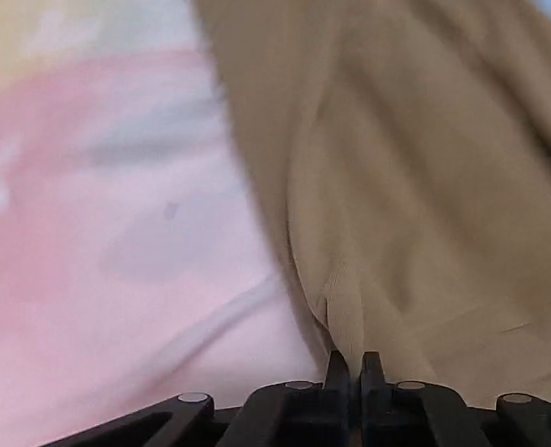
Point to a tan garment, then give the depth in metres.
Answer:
(416, 105), 0.260 metres

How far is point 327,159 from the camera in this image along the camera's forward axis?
0.260 metres

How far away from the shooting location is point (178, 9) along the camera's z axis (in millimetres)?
373

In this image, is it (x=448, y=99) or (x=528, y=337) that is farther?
(x=448, y=99)

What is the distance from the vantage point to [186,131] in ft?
0.998

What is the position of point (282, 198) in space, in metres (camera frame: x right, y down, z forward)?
(0.004, -0.013, 0.260)

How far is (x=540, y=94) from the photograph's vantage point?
0.251 metres

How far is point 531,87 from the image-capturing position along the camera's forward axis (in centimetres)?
25.4

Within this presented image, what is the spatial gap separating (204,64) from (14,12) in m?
0.254

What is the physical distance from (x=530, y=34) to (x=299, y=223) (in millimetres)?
211

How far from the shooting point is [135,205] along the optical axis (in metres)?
0.284

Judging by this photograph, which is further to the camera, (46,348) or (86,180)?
(86,180)

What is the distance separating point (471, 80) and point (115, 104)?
238 millimetres

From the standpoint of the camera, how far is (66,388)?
23.7 cm

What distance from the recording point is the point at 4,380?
0.800 ft

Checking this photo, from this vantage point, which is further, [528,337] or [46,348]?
[46,348]

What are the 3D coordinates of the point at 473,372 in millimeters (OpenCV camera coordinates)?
(88, 68, 199)

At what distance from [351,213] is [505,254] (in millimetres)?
82
